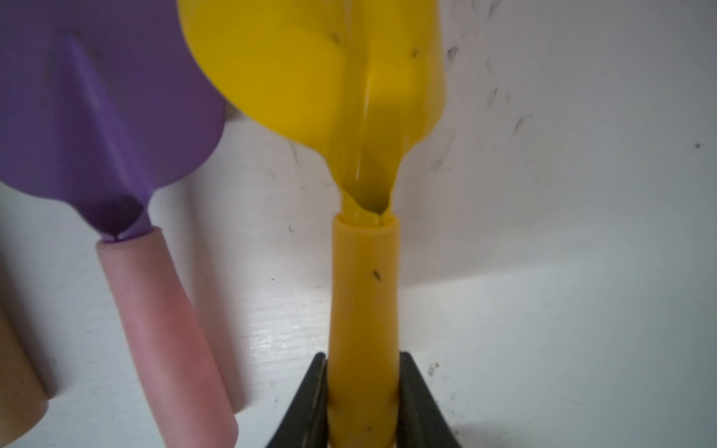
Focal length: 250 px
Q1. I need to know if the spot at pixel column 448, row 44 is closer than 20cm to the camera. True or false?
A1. true

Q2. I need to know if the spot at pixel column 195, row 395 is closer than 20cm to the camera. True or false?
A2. true

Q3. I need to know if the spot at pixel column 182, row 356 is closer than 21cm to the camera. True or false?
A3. true

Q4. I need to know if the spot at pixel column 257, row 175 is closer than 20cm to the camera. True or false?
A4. true

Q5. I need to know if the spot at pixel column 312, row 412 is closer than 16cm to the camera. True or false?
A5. true

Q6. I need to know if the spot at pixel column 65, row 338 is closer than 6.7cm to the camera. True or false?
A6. false

